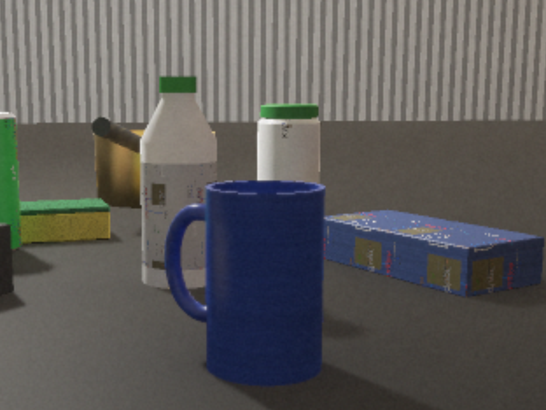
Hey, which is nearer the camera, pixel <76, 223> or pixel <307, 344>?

pixel <307, 344>

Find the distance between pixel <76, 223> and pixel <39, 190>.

46.9 cm

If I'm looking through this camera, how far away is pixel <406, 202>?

116.0 cm

